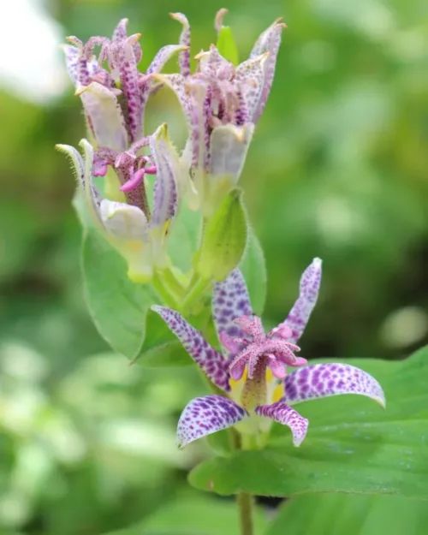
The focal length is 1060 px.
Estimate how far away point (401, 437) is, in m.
0.16
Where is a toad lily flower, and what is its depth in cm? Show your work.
Pixel: (258, 366)
Endpoints: (195, 361), (378, 383)
Apparent span = sqrt((378 - 195)**2 + (383 - 361)**2) = 184 px
True span ~ 2.7 cm
Depth = focal length * true span / apparent span = 1060 * 2.7 / 184 = 15.6 cm
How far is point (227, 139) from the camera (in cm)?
15.2
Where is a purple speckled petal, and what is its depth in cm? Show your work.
Pixel: (163, 193)
Endpoints: (160, 266), (165, 124)
Apparent span = sqrt((165 - 160)**2 + (266 - 124)**2) = 142 px
True span ~ 2.0 cm
Depth = focal length * true span / apparent span = 1060 * 2.0 / 142 = 14.9 cm
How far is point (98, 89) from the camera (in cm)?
15.2
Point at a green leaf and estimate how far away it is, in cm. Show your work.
Pixel: (114, 296)
Endpoints: (90, 228), (136, 356)
Apparent span = sqrt((136 - 90)**2 + (356 - 228)**2) = 136 px
True span ~ 2.3 cm
Depth = focal length * true span / apparent span = 1060 * 2.3 / 136 = 17.9 cm
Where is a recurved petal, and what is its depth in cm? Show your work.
Pixel: (330, 383)
Endpoints: (284, 383), (379, 384)
Apparent span = sqrt((379 - 284)**2 + (384 - 383)**2) = 95 px
True span ~ 1.4 cm
Depth = focal length * true span / apparent span = 1060 * 1.4 / 95 = 15.6 cm
